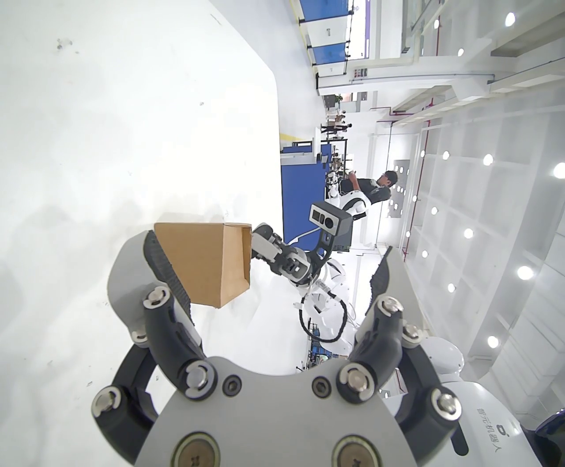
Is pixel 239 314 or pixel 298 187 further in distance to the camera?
pixel 298 187

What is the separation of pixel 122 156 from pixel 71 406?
202 mm

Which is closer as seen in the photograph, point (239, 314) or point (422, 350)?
point (422, 350)

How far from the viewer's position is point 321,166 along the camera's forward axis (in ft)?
3.855

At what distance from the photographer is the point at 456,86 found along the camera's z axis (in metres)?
4.482

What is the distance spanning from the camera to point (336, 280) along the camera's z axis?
0.425 metres

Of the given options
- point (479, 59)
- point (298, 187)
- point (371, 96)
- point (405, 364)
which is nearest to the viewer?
point (405, 364)

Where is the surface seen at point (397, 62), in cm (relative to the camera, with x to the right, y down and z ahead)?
(287.6, -417.4, 469.2)

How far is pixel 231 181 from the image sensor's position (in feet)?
1.254

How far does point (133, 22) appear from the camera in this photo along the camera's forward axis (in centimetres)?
17.1

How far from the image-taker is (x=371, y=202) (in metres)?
2.540

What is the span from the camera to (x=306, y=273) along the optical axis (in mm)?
364

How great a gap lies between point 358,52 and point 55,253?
724.3cm

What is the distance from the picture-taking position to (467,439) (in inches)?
12.73

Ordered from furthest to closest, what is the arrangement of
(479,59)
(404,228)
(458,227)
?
(404,228)
(458,227)
(479,59)

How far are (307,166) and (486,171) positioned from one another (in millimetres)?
5941

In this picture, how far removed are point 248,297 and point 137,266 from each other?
1.408 feet

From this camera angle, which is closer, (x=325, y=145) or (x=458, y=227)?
(x=325, y=145)

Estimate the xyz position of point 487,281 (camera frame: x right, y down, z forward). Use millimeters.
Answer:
(5087, 991, 4744)

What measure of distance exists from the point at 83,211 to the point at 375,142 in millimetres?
7915

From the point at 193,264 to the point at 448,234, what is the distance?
7.401 metres

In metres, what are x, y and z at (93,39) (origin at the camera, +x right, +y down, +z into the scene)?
(-0.137, -0.151, 0.140)

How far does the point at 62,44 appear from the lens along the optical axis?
0.121 metres
